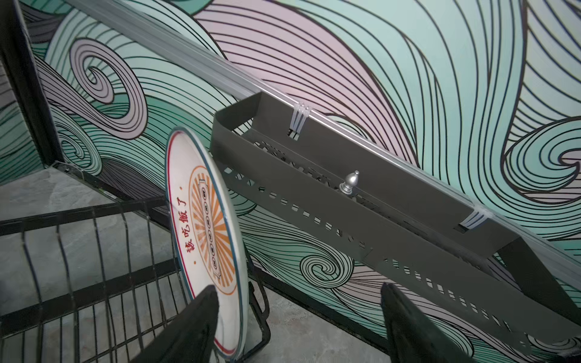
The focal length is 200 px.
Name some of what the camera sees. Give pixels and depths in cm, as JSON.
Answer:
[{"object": "orange-sunburst plate", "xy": [204, 226], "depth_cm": 20.9}, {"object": "perforated shelf", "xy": [377, 201], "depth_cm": 30.6}, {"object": "small silver knob", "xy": [351, 182], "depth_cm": 22.0}]

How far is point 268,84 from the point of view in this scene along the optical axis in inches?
11.58

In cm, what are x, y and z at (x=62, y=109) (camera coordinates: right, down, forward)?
(-52.5, -14.3, 45.1)

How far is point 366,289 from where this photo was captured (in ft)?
1.562

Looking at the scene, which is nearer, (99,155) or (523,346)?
(523,346)

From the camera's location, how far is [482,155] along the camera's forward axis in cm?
27.8

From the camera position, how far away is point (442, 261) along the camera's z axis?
183mm

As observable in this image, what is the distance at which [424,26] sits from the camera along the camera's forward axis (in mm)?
231

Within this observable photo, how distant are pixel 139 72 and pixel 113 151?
0.222 meters

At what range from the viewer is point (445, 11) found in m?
0.221

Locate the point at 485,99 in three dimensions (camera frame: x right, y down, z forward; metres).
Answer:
(0.226, -0.091, 0.247)

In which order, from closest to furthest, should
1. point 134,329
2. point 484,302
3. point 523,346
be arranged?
point 484,302
point 523,346
point 134,329

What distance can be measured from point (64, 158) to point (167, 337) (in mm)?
736

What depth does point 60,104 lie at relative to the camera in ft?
1.461

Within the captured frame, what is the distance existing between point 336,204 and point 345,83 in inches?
6.95

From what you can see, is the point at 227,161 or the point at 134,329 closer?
the point at 227,161

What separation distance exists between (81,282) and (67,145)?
342 mm

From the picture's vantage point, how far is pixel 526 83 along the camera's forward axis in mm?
230
